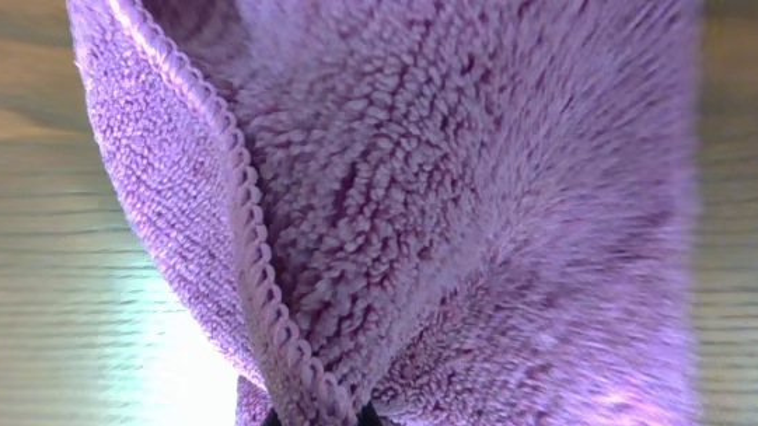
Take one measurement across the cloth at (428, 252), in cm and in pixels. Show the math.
True size ≈ 14.0 cm
Endpoints: (150, 252), (685, 252)
Apparent size = 685 − 150 = 535 px
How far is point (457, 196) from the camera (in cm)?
10.8
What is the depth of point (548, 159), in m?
0.111
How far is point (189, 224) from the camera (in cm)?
11.8
